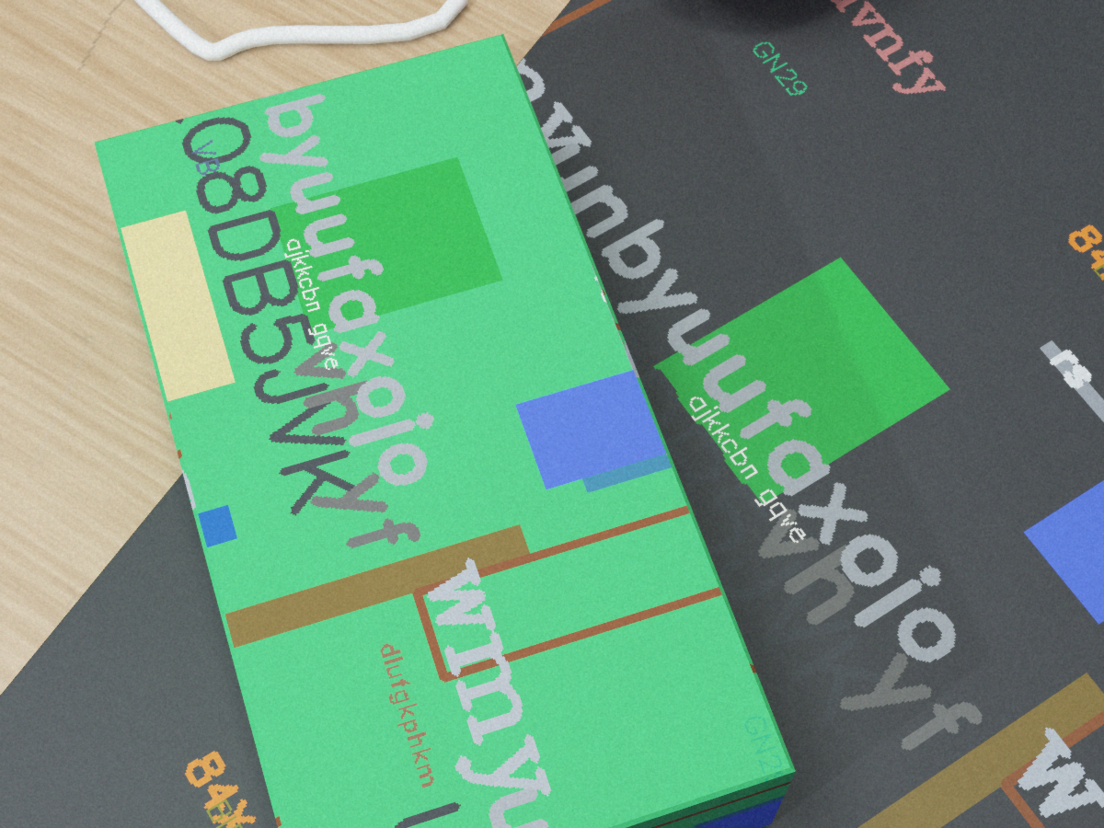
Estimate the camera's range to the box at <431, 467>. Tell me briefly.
Somewhere near 13.9 inches.
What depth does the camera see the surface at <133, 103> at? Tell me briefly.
Depth: 17.3 inches.
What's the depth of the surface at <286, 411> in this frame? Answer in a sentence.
The depth is 14.1 inches.
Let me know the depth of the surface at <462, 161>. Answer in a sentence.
The surface at <462, 161> sits about 15.1 inches away.
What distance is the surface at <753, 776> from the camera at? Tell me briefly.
Close to 12.9 inches.
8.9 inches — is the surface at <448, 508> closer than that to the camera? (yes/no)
no
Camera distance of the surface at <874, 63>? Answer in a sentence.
I'd say 17.6 inches.
